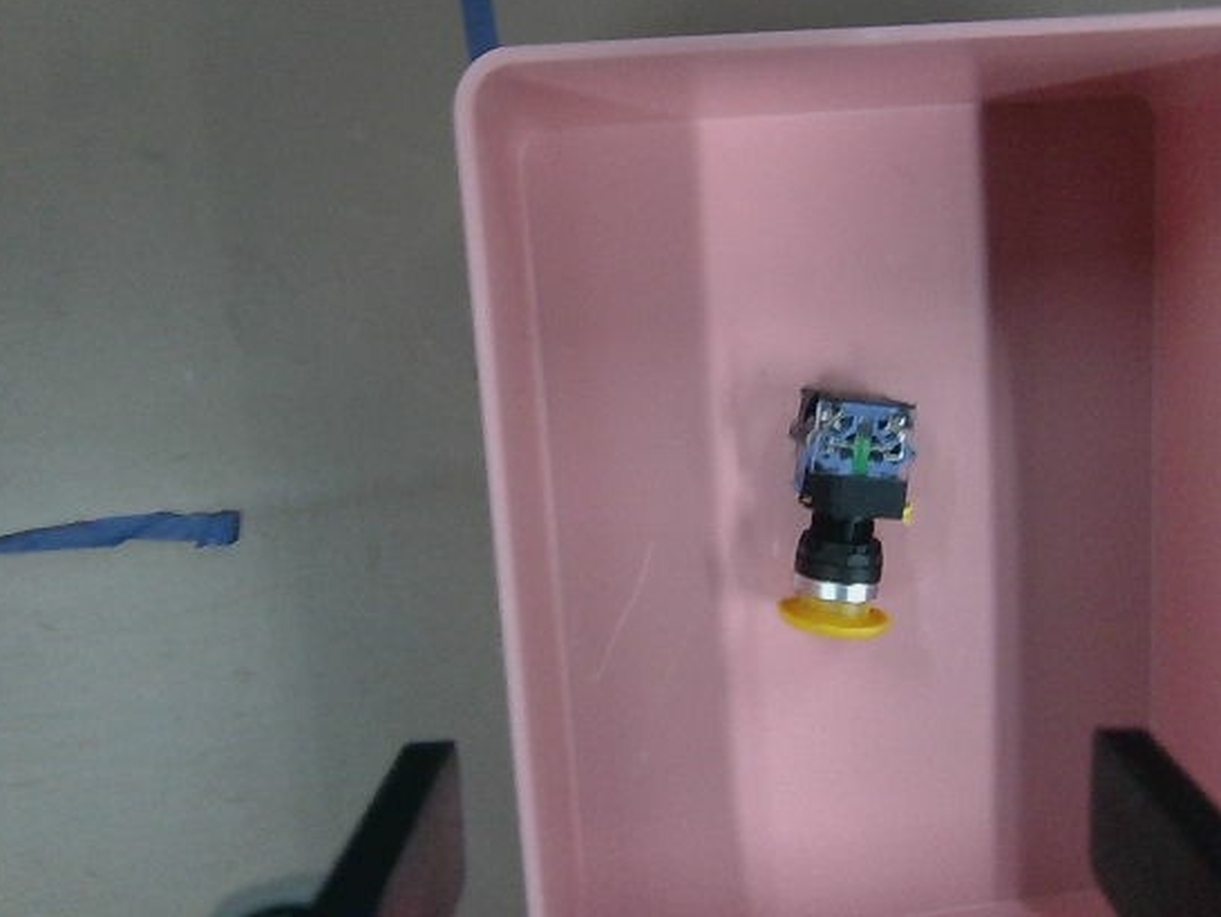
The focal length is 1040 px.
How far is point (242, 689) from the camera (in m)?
0.354
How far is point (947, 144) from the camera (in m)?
0.353
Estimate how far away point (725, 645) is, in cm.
36.7
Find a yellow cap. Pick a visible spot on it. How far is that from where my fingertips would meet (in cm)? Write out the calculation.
Where the fingertips would meet: pixel (767, 754), depth ~ 16.0 cm
Yellow cap: pixel (817, 616), depth ~ 33.8 cm
Ahead = object depth - fingertip depth = 33.8 - 16.0 = 17.8 cm
Right of the fingertips ~ 2.9 cm
Down from the fingertips ~ 1.9 cm
Straight-line distance = sqrt(ahead**2 + right**2 + down**2) = sqrt(17.8**2 + 2.9**2 + 1.9**2) = 18.1 cm
